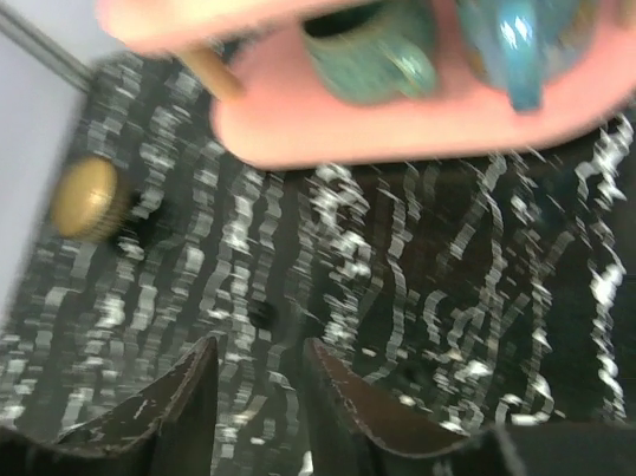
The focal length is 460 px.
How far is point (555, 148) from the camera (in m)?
0.35
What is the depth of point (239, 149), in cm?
49.1
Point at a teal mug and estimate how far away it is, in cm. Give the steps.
Position in the image: (371, 50)
Edge pixels: (312, 61), (435, 43)
Span in pixels = √((435 − 312)² + (61 − 43)²) = 124 px
Physical span ≈ 9.5 cm
Depth = focal length × physical span / span in pixels = 460 × 9.5 / 124 = 35.2 cm
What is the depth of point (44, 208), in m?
0.72
